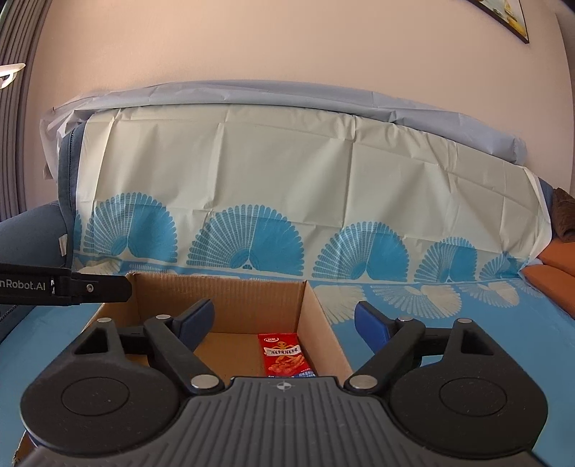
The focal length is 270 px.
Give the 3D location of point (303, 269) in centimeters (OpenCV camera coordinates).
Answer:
(4.6, 6.9, 64.9)

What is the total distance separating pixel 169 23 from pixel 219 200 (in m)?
0.655

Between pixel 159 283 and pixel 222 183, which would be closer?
pixel 159 283

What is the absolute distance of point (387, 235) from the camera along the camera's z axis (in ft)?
2.173

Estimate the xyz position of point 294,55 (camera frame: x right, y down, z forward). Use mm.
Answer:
(32, -566, 678)

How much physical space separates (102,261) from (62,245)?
0.413 feet

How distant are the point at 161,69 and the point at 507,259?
1.335 meters

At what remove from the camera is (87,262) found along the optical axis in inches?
21.37

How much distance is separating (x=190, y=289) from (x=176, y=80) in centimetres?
66.0

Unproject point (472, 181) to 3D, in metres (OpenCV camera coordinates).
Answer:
(0.595, -0.188, 0.681)

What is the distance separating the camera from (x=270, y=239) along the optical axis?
625 mm

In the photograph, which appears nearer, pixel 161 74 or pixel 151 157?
pixel 151 157

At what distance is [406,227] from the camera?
668mm

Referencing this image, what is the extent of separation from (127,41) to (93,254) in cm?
70.2

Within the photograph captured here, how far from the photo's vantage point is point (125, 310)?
0.338 m

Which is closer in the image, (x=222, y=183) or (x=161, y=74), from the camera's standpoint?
(x=222, y=183)

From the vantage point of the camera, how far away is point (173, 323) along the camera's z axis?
9.2cm

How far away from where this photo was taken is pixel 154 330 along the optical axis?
0.265ft

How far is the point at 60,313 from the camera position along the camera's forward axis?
1.250 feet

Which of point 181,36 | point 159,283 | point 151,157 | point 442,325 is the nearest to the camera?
point 159,283

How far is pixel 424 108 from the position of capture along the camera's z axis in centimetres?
70.2

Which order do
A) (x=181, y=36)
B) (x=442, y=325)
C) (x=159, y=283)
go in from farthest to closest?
(x=181, y=36) → (x=442, y=325) → (x=159, y=283)

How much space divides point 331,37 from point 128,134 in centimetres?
67.2
